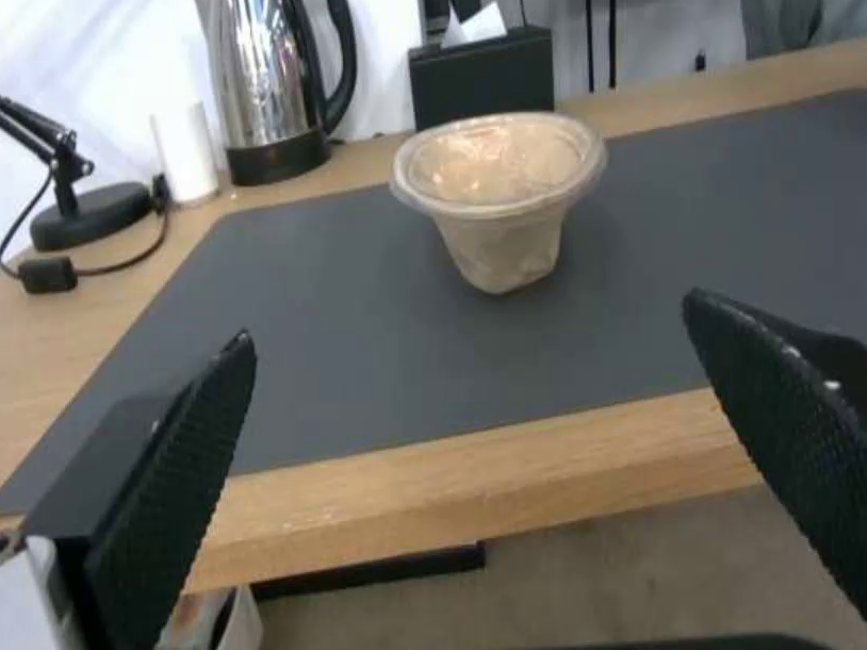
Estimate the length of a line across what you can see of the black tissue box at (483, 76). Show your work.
Actual size: about 19.7 cm
Endpoints: (412, 87), (552, 66)
Apparent size = sqrt((552 - 412)^2 + (87 - 66)^2) = 142 px
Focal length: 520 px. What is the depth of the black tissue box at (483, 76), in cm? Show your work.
Depth = focal length * actual size / apparent size = 520 * 19.7 / 142 = 72.1 cm
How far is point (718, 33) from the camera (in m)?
2.86
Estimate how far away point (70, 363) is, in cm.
39.4
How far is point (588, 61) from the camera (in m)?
2.78
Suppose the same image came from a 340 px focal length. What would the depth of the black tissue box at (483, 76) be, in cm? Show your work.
Depth = focal length * actual size / apparent size = 340 * 19.7 / 142 = 47.2 cm
